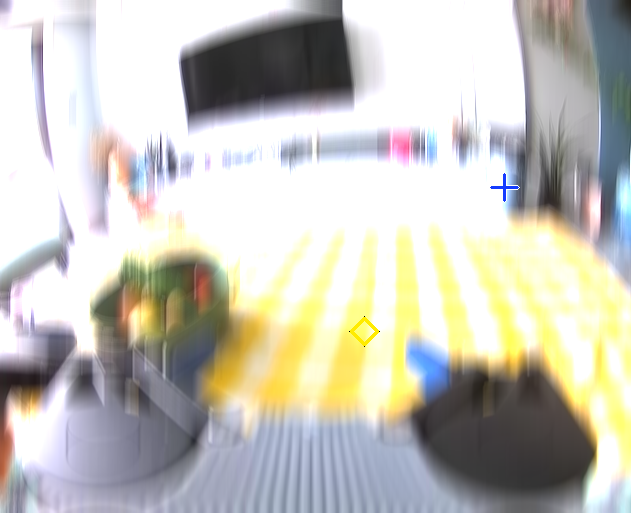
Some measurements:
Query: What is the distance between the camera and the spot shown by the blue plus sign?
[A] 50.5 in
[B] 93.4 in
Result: A
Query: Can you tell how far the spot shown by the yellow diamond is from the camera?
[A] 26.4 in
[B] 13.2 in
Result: B
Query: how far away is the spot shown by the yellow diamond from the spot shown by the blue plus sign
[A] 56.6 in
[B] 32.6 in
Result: A
